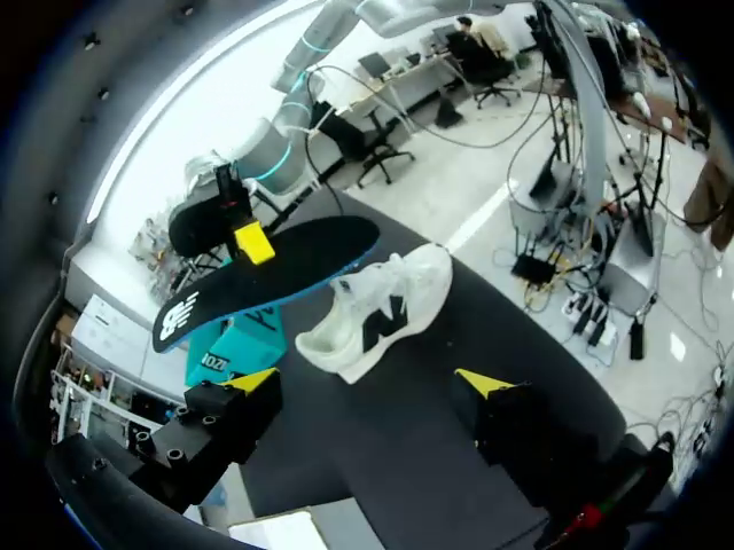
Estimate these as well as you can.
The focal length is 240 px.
Question: Along the viewing direction, how far away is the spot at pixel x=496, y=332 (centimetres)?
Answer: 31.5 centimetres.

Question: What's the range from the camera to the spot at pixel x=510, y=227 (centimetres)?
Answer: 115.1 centimetres.

Question: For this image, determine the depth of the spot at pixel x=241, y=345. (Unit: centimetres)
Answer: 47.3 centimetres.

Question: So how far away from us is the spot at pixel x=426, y=221 in this picture (centimetres)?
Answer: 167.4 centimetres.

Question: Compute the depth of the spot at pixel x=418, y=107 in camera coordinates. (Unit: centimetres)
Answer: 308.7 centimetres.

